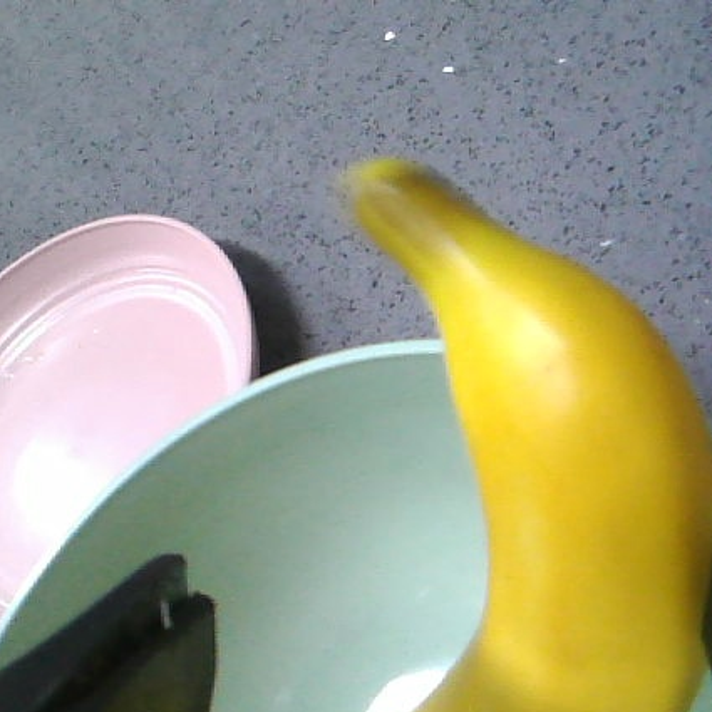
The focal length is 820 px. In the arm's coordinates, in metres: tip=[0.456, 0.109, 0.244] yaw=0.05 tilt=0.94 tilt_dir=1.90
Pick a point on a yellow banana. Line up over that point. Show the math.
Yellow banana: at (567, 696)
Going straight down, the gripper lands at: (498, 636)
Error right in the image ≈ 0.010 m
Error up in the image ≈ -0.009 m
Image right, in the arm's axes = (cos(yaw), sin(yaw)) = (cos(0.05), sin(0.05)) = (0.999, 0.050)
Image up, in the arm's axes = (-sin(yaw), cos(yaw)) = (-0.050, 0.999)
Move = error right × image right + error up × image up = 0.010 × (0.999, 0.050) + (-0.009) × (-0.050, 0.999) = (0.010, -0.008) m
New position = tip + move = (0.456, 0.109) + (0.010, -0.008) = (0.466, 0.101) m
Length of the move = √(0.010² + (-0.008)²) = 0.013 m
Lined up before the move (within 0.02 m)? 0.013 < 0.02, so yes
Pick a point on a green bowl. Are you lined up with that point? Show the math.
Green bowl: at (317, 501)
Going straight down, the gripper lands at: (498, 636)
Error right in the image ≈ -0.064 m
Error up in the image ≈ 0.052 m
Image right, in the arm's axes = (cos(yaw), sin(yaw)) = (cos(0.05), sin(0.05)) = (0.999, 0.050)
Image up, in the arm's axes = (-sin(yaw), cos(yaw)) = (-0.050, 0.999)
Move = error right × image right + error up × image up = -0.064 × (0.999, 0.050) + 0.052 × (-0.050, 0.999) = (-0.067, 0.049) m
New position = tip + move = (0.456, 0.109) + (-0.067, 0.049) = (0.389, 0.158) m
Length of the move = √((-0.067)² + 0.049²) = 0.083 m
Lined up (within 0.02 m)? 0.083 ≥ 0.02, so no
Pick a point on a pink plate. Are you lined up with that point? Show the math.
Pink plate: at (113, 334)
Going straight down, the gripper lands at: (498, 636)
Error right in the image ≈ -0.200 m
Error up in the image ≈ 0.170 m
Image right, in the arm's axes = (cos(yaw), sin(yaw)) = (cos(0.05), sin(0.05)) = (0.999, 0.050)
Image up, in the arm's axes = (-sin(yaw), cos(yaw)) = (-0.050, 0.999)
Move = error right × image right + error up × image up = -0.200 × (0.999, 0.050) + 0.170 × (-0.050, 0.999) = (-0.208, 0.160) m
New position = tip + move = (0.456, 0.109) + (-0.208, 0.160) = (0.248, 0.269) m
Length of the move = √((-0.208)² + 0.160²) = 0.262 m
Lined up (within 0.02 m)? 0.262 ≥ 0.02, so no
